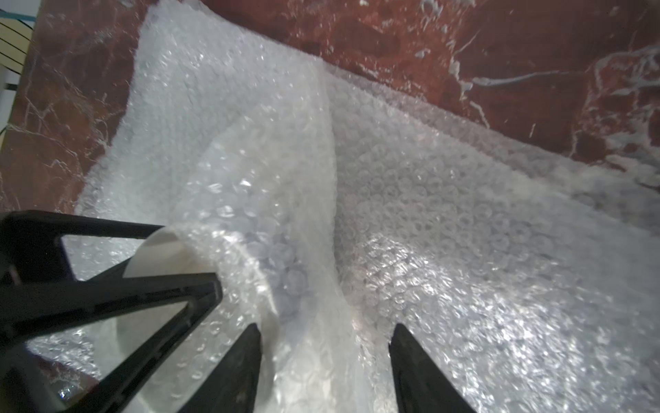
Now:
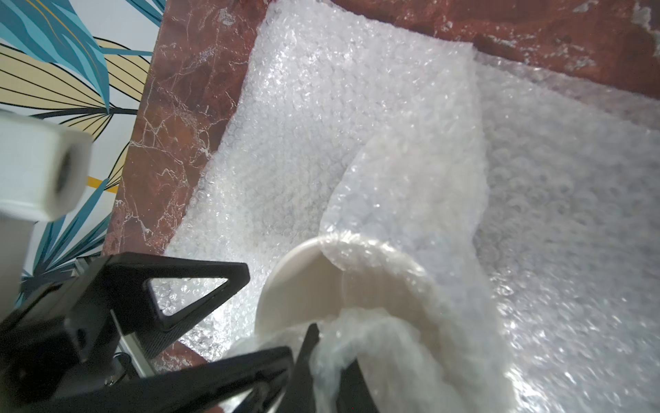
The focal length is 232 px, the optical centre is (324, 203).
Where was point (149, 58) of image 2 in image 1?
[31, 24]
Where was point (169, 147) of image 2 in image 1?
[60, 135]
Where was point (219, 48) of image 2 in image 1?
[118, 31]
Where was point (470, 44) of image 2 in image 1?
[346, 70]
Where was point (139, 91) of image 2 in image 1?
[21, 63]
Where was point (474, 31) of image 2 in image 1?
[349, 58]
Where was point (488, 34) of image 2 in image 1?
[359, 63]
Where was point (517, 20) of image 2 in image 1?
[379, 54]
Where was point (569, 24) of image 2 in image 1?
[412, 65]
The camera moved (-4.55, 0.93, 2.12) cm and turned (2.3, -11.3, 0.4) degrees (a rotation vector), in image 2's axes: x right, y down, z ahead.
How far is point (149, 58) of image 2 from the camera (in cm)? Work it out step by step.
Same point in image 1: (31, 24)
Lens distortion: small, but non-square pixels can throw off triangulation
Estimated depth ≈ 39.4 cm
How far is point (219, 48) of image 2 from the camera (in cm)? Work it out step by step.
Same point in image 1: (118, 31)
Lens distortion: small, but non-square pixels can throw off triangulation
Estimated depth ≈ 27.0 cm
